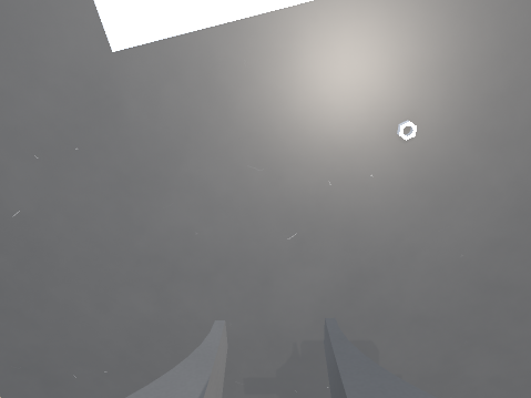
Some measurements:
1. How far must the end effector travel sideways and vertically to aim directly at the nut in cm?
Right 11.2 centimetres / up 1.9 centimetres.
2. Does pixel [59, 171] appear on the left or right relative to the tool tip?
Left.
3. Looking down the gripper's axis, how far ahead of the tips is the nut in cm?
Approximately 23.0 centimetres.
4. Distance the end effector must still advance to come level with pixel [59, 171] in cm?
Approximately 23.6 centimetres.
